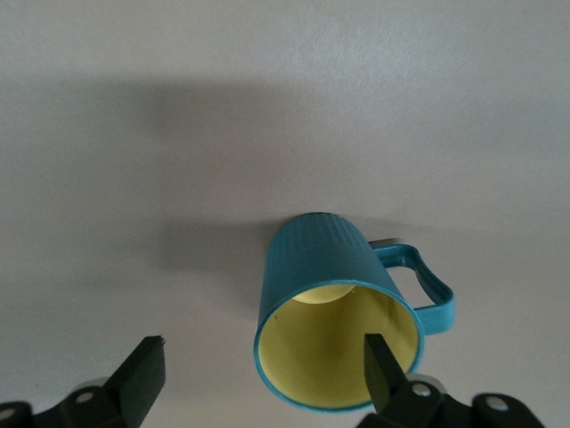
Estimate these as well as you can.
**How far would the fingers have to move in a straight line to touch the cup seen at (329, 293)? Use a full sentence.**
From the fingertips, the distance to the cup seen at (329, 293) comes to 10.3 centimetres.

